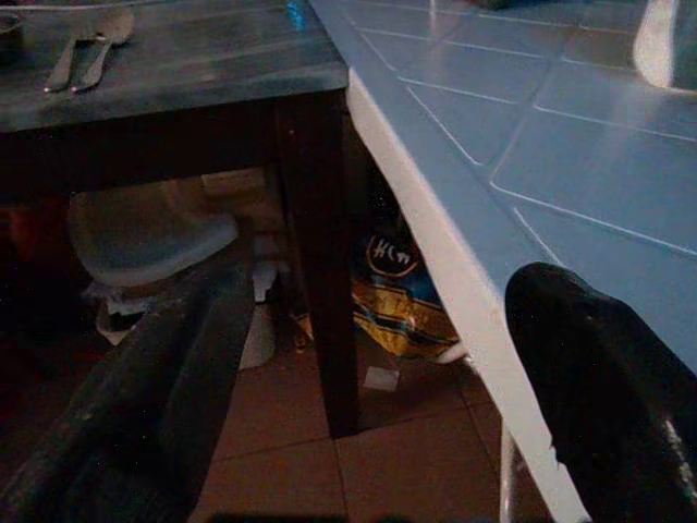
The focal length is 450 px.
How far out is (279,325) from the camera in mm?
1043

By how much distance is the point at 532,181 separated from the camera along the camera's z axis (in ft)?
0.81

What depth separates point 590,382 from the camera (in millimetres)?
71

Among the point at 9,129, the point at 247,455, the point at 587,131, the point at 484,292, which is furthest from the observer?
the point at 247,455

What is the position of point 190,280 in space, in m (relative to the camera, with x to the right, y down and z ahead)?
(-0.030, 0.004, 0.081)

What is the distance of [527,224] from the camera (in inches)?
8.58

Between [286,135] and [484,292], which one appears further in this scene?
[286,135]

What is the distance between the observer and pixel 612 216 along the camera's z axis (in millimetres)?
219

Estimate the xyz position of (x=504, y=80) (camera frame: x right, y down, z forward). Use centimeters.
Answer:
(12.3, -14.7, 35.7)

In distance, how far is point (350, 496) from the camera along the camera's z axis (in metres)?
0.80

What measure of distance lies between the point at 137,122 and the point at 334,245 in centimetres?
26.6

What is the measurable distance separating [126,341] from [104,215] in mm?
919

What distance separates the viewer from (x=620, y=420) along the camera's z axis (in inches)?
2.56

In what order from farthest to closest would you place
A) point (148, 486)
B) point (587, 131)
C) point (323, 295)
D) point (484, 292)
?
1. point (323, 295)
2. point (587, 131)
3. point (484, 292)
4. point (148, 486)

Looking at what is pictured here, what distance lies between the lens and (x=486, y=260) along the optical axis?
0.655ft

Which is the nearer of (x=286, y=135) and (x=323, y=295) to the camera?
(x=286, y=135)

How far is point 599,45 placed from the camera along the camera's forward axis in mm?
404

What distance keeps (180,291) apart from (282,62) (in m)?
0.42

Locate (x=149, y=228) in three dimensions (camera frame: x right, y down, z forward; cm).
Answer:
(-39.7, -6.5, 86.4)

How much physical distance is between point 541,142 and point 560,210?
7.5cm

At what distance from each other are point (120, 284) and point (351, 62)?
0.68 m

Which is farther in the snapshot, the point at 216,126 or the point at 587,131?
the point at 216,126

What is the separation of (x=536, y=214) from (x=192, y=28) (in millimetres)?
500
